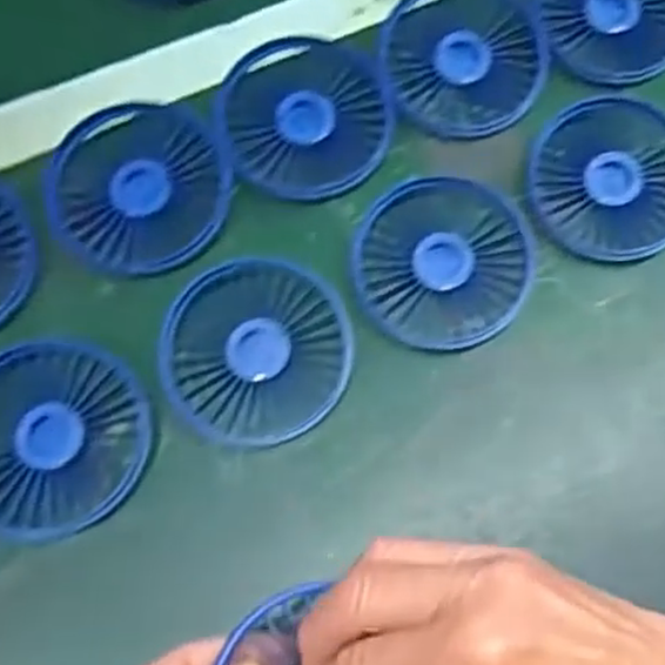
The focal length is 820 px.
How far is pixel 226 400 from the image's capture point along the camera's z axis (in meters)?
0.401

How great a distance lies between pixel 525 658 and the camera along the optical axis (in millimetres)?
239

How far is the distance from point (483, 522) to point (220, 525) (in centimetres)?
12.2

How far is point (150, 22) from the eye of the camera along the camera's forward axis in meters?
0.691

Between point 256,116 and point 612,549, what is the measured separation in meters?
0.279

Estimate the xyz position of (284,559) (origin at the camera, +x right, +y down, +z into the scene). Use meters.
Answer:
(-0.020, 0.106, 0.388)

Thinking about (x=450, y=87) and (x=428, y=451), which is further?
(x=450, y=87)

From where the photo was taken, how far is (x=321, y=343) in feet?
1.314

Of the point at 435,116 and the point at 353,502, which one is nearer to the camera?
the point at 353,502

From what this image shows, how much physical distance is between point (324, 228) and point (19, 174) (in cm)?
15.1

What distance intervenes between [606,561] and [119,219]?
11.34 inches

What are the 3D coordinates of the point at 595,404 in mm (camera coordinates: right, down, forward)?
(129, 36, 386)

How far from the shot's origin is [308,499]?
390 millimetres

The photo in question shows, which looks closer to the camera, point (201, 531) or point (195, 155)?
point (201, 531)

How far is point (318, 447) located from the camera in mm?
394

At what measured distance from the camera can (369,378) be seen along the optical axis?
0.395 meters

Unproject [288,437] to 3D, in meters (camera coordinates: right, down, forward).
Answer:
(-0.019, 0.050, 0.397)

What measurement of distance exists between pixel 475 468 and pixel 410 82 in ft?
0.673

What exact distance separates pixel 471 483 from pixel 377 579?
121mm

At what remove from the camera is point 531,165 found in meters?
0.413

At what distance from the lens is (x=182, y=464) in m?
0.398
